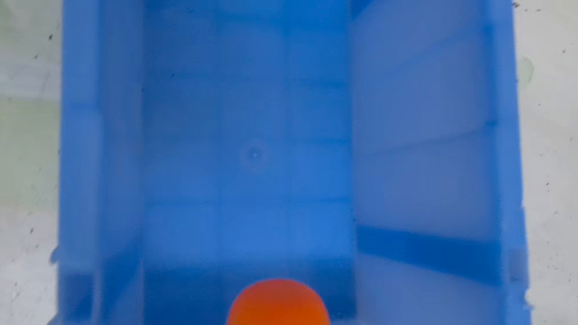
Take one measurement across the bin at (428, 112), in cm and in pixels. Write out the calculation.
Physical size ≈ 15.2 cm
Edge pixels: (60, 143), (520, 143)
Apparent size = 520 - 60 = 460 px
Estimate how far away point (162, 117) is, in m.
0.218
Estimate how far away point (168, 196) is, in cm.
21.6
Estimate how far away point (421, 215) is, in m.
0.180
